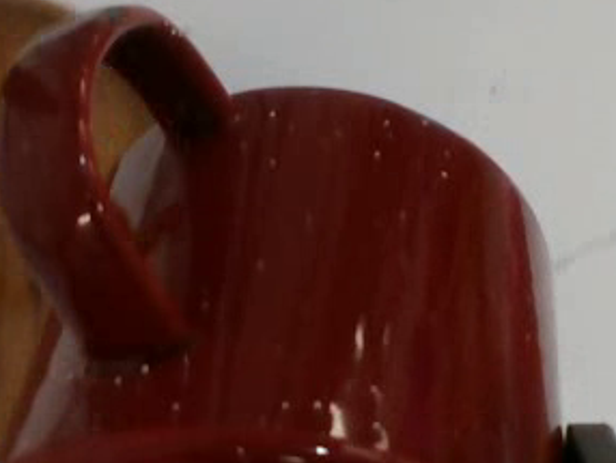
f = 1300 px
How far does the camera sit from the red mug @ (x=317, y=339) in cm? 14.1 cm
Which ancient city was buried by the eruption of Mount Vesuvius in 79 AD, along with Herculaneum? Pompeii was buried by that eruption.
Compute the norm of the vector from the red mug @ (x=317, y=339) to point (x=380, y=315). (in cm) 1.0 cm
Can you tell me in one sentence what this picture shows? It shows a close view of a shiny dark red mug with a looped handle, with a pale surface behind it and something brown at the left edge.
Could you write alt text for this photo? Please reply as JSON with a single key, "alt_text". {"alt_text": "Close-up of a glossy dark red mug with its handle at the upper left, against a pale surface."}
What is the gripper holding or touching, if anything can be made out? Unclear; possibly a red mug
